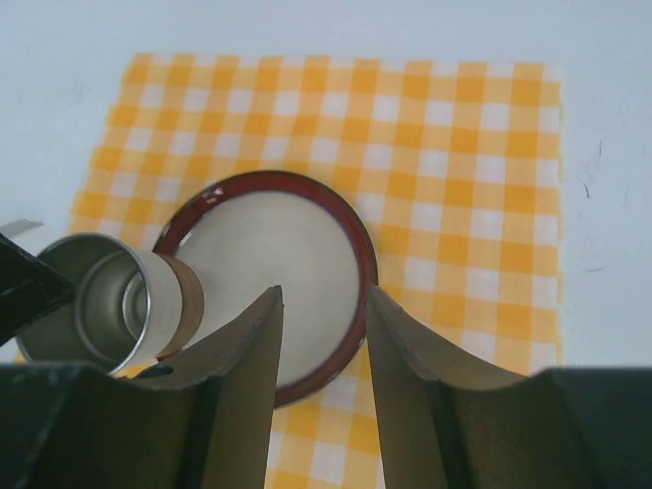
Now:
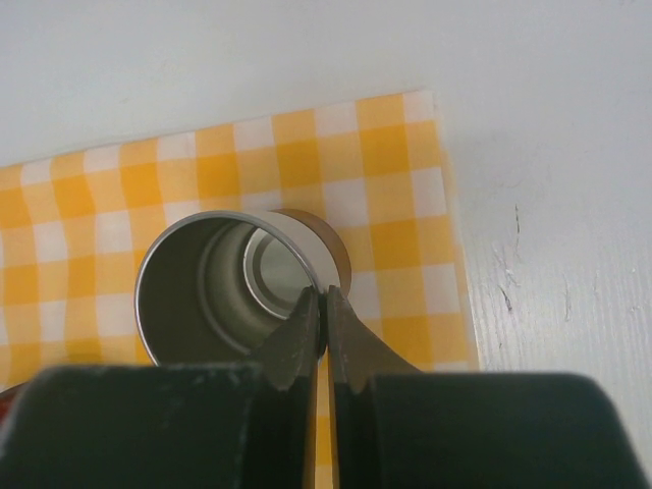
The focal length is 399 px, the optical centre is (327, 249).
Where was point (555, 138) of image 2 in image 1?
[632, 108]
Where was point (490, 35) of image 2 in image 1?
[602, 48]
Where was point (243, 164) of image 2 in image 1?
[434, 84]
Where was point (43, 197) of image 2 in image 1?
[292, 75]
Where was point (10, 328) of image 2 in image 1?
[242, 147]
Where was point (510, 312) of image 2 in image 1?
[588, 197]
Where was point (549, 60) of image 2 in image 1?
[636, 68]
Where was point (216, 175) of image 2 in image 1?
[414, 86]
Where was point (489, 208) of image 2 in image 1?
[584, 138]
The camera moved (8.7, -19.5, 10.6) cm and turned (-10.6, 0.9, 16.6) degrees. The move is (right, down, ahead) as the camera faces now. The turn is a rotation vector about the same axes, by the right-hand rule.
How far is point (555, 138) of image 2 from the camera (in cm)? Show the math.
In image 1: (632, 108)
Lens distortion: small
Corrected for the turn = (632, 108) rotated by (10.6, -0.9, -16.6) degrees = (586, -71)
Parallax in y = -71 - 138 = -209 px
Pixels from centre = -71 - 249 = -320 px
Depth = (focal length · move down - pixels from centre · move ahead) / parallax = (399 · (-19.5) - (-320) · 10.6) / (-209) = (-7780.5 - (-3392)) / (-209) = -4388.5 / (-209) = 21.0 cm
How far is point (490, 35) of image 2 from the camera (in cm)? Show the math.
In image 1: (602, 48)
Lens distortion: small
Corrected for the turn = (602, 48) rotated by (10.6, -0.9, -16.6) degrees = (542, -135)
Parallax in y = -135 - 35 = -170 px
Pixels from centre = -135 - 249 = -384 px
Depth = (focal length · move down - pixels from centre · move ahead) / parallax = (399 · (-19.5) - (-384) · 10.6) / (-170) = (-7780.5 - (-4070.4)) / (-170) = -3710.1 / (-170) = 21.8 cm
